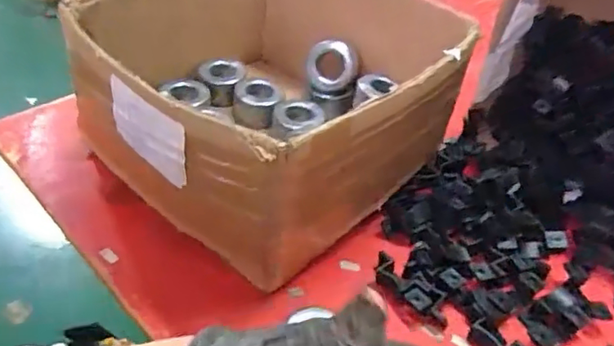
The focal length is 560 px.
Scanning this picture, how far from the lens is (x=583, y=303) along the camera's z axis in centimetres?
54.3

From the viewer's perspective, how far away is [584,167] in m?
0.650

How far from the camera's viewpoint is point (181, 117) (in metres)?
0.429

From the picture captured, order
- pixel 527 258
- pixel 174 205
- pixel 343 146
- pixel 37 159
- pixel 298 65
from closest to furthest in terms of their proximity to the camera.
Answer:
1. pixel 343 146
2. pixel 174 205
3. pixel 527 258
4. pixel 37 159
5. pixel 298 65

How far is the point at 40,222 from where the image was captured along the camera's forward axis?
1766mm

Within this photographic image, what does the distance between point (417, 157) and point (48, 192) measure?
393 mm

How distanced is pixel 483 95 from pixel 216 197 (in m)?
0.399

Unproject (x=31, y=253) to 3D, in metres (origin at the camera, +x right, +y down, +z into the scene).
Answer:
(-0.880, 0.256, 1.749)

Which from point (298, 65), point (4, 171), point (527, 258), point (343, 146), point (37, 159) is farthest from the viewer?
point (4, 171)

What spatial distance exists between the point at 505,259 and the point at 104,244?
397 mm

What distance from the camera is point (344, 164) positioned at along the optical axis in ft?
1.520

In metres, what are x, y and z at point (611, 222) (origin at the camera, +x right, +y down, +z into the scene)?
(0.327, 0.053, 0.625)

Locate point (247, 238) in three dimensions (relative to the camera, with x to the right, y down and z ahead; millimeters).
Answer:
(-53, 57, 491)

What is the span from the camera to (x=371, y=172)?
0.512 meters

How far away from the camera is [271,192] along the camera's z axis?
448 millimetres

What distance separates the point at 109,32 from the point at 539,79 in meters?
0.532

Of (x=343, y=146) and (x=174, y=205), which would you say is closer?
(x=343, y=146)

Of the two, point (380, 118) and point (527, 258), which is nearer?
point (380, 118)

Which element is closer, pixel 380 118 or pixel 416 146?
pixel 380 118

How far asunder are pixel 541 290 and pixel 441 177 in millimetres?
166

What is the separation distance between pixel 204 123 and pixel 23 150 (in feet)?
1.153

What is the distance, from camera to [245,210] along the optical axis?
46.9 centimetres

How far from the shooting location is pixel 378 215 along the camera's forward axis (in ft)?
1.991
